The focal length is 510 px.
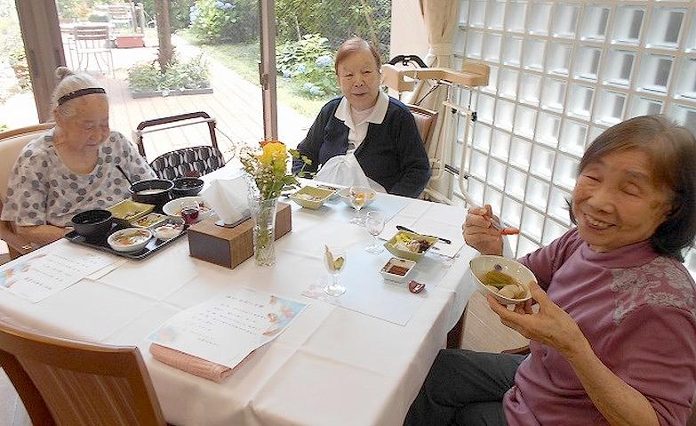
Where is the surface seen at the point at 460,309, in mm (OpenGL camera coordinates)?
(314, -269, -1420)

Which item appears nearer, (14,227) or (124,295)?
(124,295)

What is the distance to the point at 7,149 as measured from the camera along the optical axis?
77.2 inches

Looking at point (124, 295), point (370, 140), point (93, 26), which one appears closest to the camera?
point (124, 295)

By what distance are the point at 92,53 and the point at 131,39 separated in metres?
0.24

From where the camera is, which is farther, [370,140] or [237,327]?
[370,140]

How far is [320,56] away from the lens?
404 cm

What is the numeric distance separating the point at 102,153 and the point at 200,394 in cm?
130

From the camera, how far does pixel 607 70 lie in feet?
7.29

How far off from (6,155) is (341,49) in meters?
1.42

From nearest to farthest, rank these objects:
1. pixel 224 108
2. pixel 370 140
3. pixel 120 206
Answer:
pixel 120 206 < pixel 370 140 < pixel 224 108

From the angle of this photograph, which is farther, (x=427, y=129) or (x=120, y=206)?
(x=427, y=129)

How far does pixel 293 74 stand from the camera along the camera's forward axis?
3799mm

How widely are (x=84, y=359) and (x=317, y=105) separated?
3.55 meters

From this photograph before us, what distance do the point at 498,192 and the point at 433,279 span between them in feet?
5.71

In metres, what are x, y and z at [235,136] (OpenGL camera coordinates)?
(-0.79, 0.54, -3.57)

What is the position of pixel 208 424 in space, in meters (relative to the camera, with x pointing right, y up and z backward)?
(-0.27, -0.41, -0.98)

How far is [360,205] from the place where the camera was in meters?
1.75

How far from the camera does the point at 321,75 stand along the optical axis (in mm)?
4129

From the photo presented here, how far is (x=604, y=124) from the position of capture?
2.27m

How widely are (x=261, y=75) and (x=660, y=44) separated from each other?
2.32 m

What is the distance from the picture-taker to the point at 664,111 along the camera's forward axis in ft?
6.64

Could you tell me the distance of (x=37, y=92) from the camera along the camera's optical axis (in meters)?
2.66
